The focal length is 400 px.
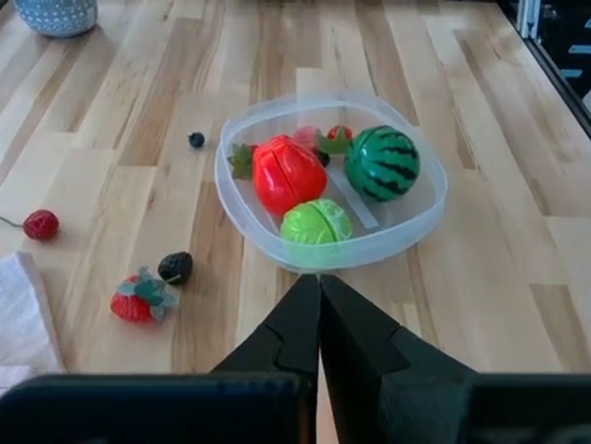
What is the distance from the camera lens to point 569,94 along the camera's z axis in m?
0.484

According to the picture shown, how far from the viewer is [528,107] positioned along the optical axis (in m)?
0.466

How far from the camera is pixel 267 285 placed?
30.5cm

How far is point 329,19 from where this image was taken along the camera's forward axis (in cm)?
57.4

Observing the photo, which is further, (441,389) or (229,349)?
(229,349)

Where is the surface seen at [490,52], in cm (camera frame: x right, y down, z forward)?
(26.3, -22.9, 54.1)

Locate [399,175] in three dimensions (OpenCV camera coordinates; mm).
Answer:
(81, -36, 311)

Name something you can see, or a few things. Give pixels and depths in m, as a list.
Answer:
- dark berry (175,265): 0.292 m
- cherry (41,223): 0.310 m

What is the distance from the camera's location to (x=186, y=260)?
29.5cm

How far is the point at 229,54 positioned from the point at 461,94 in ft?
0.943

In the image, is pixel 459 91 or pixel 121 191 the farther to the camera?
pixel 459 91

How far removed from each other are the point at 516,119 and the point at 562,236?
165 mm

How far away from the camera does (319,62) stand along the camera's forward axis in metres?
0.503

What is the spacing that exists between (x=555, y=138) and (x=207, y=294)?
1.311 feet

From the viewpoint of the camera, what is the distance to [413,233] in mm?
298

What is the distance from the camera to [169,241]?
32.5 centimetres

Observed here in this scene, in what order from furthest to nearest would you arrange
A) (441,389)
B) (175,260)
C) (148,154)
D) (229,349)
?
(148,154)
(175,260)
(229,349)
(441,389)

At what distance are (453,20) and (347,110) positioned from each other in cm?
29.4
